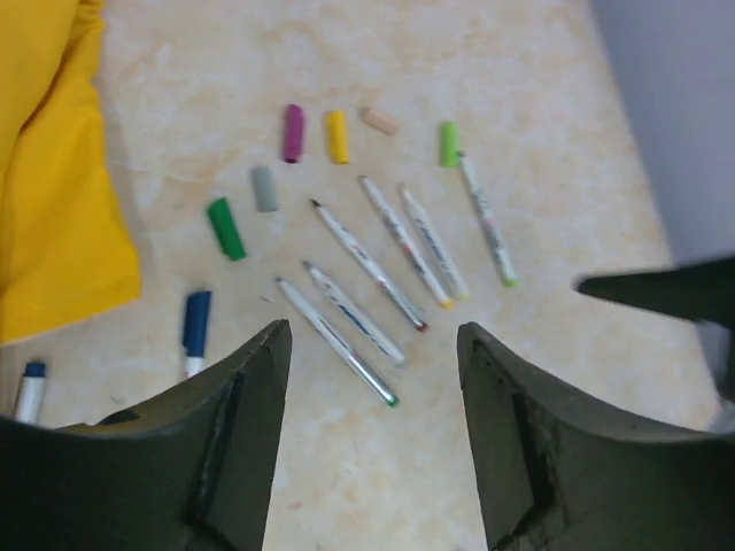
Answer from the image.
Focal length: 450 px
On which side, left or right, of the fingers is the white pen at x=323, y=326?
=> left
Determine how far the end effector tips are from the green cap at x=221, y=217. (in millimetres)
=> approximately 183 millimetres
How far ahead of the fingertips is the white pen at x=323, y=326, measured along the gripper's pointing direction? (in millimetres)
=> approximately 96 millimetres
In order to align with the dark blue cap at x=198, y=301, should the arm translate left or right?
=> left
